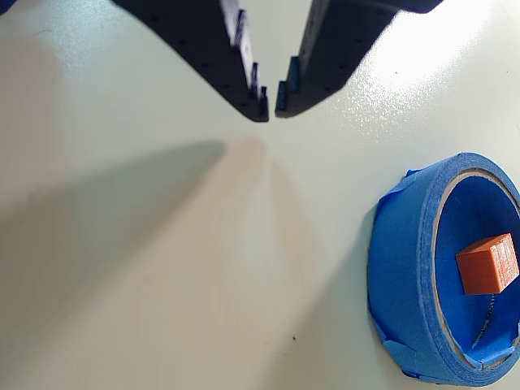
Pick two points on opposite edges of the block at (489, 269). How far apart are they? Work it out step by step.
True size ≈ 1.4 cm
Edges: (481, 239), (495, 293)
Size in the image = √((495 − 481)² + (293 − 239)²) = 56 px
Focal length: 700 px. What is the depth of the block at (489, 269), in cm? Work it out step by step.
Distance = focal length × true size ÷ size in the image = 700 × 1.4 ÷ 56 = 17.5 cm
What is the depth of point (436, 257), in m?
0.173
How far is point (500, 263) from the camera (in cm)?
17.5
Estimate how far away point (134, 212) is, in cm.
12.4
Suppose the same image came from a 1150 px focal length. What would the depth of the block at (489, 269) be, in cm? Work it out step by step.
Distance = focal length × true size ÷ size in the image = 1150 × 1.4 ÷ 56 = 28.8 cm
